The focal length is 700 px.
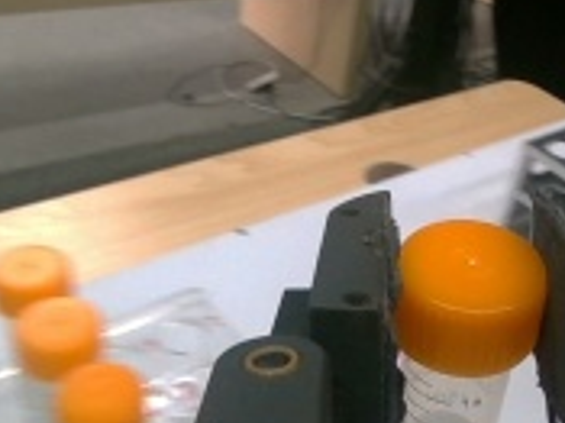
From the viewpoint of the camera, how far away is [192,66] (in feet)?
7.051

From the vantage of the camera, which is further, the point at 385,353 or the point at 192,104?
the point at 192,104

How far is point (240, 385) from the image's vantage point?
0.068 m

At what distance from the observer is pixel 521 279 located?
86mm

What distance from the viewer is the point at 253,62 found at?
220.8 centimetres

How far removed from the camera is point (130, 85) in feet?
6.592

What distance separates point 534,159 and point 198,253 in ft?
0.670

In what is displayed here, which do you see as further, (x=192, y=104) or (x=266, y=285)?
(x=192, y=104)

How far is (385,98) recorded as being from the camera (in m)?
1.658

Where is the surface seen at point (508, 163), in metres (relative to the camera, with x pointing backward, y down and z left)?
(-0.519, -0.037, -0.173)

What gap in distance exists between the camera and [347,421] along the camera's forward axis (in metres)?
0.077

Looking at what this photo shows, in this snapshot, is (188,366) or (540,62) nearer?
(188,366)

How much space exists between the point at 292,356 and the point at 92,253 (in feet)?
1.208

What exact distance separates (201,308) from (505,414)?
161 millimetres

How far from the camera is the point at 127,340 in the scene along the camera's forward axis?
0.251 metres

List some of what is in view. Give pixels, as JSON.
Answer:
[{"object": "clear graduated orange-capped tube", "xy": [460, 324]}]

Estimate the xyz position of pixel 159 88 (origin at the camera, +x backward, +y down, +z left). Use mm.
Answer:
(-2013, -336, 326)

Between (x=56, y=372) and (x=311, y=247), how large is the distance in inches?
9.62
